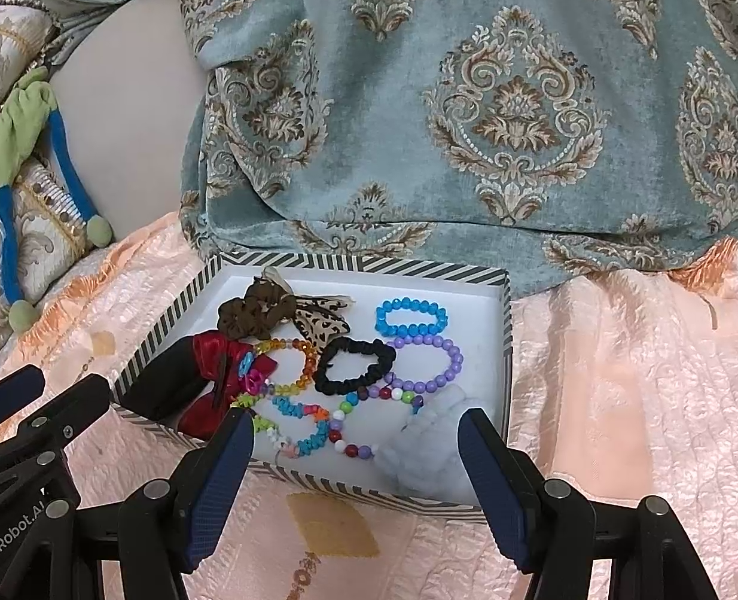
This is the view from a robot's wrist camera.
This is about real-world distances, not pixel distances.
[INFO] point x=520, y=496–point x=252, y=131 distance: 482 millimetres
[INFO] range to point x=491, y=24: 325 millimetres
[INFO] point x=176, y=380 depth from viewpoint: 276 millimetres
